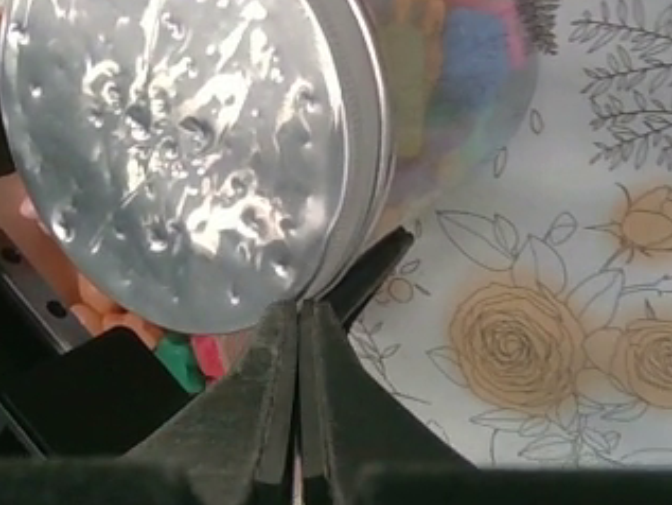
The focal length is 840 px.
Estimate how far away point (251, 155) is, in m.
0.144
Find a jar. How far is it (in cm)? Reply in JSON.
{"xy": [253, 73], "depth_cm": 13.8}
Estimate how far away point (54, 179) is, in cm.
17.2
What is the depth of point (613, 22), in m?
0.200
